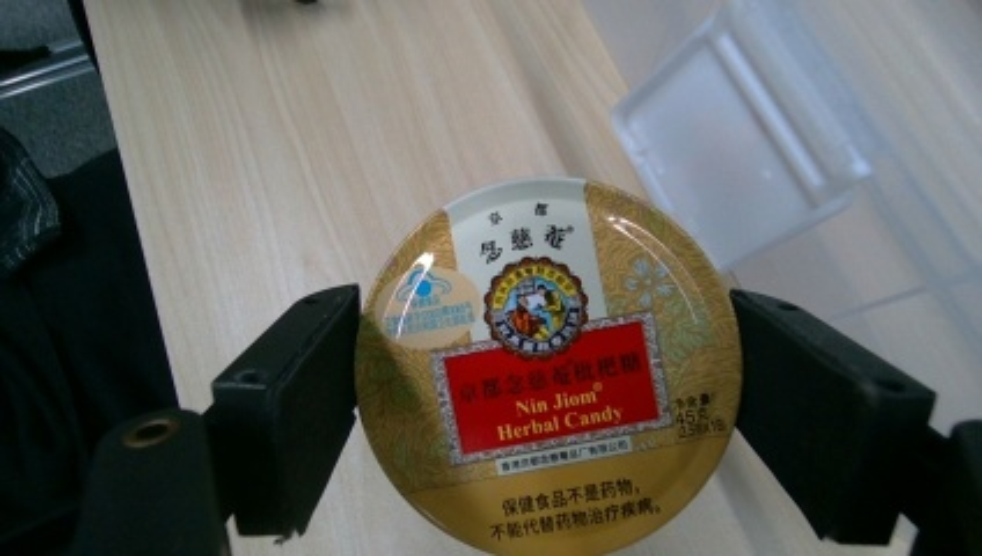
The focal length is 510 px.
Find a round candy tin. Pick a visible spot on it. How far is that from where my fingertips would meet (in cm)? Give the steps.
Where the fingertips would meet: at (530, 307), depth: about 11.2 cm
Round candy tin: at (547, 374), depth: about 7.8 cm
Ahead = object depth - fingertip depth = 7.8 - 11.2 = -3.4 cm
Right of the fingertips: about 0.0 cm
Down from the fingertips: about 0.8 cm
Distance = sqrt(ahead^2 + right^2 + down^2) = sqrt((-3.4)^2 + 0.0^2 + 0.8^2) = 3.5 cm
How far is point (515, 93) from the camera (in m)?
0.243
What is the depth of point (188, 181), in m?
0.237
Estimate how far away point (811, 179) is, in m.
0.135
